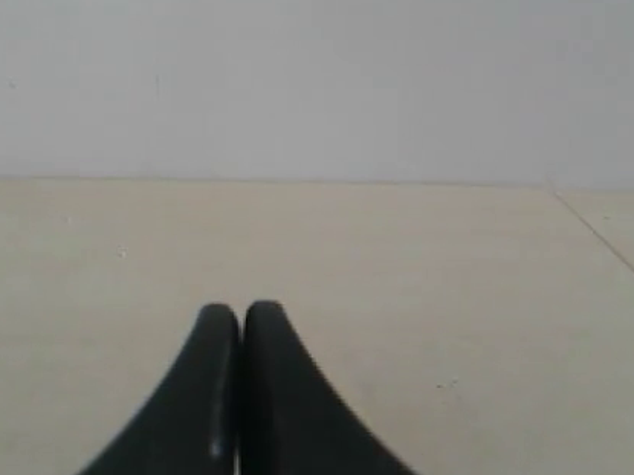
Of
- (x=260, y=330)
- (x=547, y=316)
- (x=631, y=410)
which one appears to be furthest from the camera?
(x=547, y=316)

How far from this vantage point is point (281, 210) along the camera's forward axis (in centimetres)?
66.0

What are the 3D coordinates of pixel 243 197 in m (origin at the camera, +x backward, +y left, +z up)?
(-0.674, 0.066, 0.035)

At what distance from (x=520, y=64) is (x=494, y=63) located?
2.4 cm

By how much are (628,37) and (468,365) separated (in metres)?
0.366

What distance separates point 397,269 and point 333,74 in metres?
0.190

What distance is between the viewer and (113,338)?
1.559 feet

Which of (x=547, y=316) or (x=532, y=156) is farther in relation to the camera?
(x=532, y=156)

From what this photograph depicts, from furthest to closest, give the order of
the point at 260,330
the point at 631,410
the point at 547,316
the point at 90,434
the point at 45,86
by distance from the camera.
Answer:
the point at 45,86 → the point at 547,316 → the point at 631,410 → the point at 90,434 → the point at 260,330

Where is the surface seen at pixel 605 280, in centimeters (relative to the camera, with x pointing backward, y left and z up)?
(-60.7, -21.8, -3.1)

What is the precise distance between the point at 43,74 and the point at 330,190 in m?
0.280

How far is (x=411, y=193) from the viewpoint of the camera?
2.360ft

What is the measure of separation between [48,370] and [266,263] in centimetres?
18.9

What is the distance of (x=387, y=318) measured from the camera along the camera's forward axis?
20.77 inches

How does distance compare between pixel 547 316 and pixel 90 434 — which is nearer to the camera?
pixel 90 434

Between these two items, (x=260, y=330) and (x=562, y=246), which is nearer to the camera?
(x=260, y=330)

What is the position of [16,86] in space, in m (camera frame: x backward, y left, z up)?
(-0.627, 0.261, 0.130)

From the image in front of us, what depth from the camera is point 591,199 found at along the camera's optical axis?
747 millimetres

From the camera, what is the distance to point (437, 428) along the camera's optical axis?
43.8 cm

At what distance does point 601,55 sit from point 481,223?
0.608 feet

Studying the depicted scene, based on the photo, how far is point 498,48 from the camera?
670 millimetres

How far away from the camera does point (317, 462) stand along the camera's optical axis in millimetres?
78

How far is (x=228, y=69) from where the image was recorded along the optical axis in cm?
64.7
